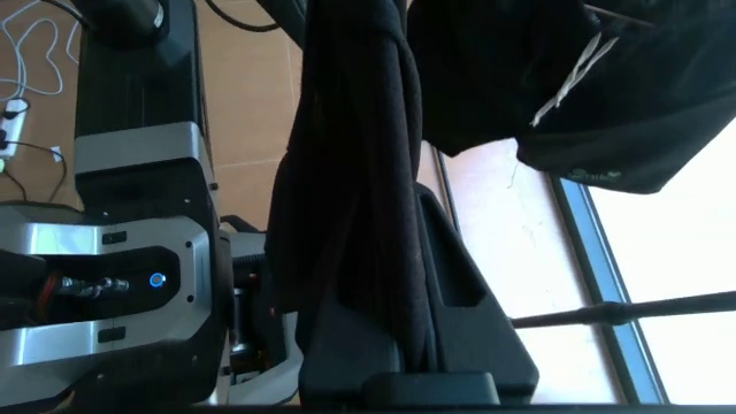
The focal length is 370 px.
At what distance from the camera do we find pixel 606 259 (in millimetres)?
1298

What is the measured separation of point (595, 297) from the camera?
4.123ft

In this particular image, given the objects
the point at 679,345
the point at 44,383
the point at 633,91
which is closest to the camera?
the point at 44,383

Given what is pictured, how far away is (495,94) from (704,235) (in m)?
1.059

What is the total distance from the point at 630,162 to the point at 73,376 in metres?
0.888

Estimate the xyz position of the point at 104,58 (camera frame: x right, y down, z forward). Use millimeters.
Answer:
(-331, -190, 455)

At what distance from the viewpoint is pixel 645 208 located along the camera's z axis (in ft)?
4.140

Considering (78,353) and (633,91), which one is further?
(633,91)

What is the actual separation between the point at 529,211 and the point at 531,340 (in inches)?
18.01

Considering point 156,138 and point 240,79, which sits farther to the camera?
point 240,79

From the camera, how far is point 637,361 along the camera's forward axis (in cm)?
119.8

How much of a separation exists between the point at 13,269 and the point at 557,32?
61.4 cm

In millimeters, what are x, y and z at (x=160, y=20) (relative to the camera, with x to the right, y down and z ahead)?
(-264, -241, 462)

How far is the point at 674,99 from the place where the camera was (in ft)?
1.672

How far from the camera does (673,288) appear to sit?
121.9 centimetres

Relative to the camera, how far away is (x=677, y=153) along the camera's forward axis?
63.9 centimetres

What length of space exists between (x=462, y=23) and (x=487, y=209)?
91.1 cm

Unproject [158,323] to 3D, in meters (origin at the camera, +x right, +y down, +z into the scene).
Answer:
(-0.220, 0.119, 0.383)

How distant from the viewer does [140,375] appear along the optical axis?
0.379m

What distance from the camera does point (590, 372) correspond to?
1.219 meters

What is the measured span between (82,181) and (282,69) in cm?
116.1

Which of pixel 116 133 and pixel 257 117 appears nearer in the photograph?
pixel 116 133

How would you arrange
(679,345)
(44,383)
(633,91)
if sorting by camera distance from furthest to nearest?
(679,345) → (633,91) → (44,383)
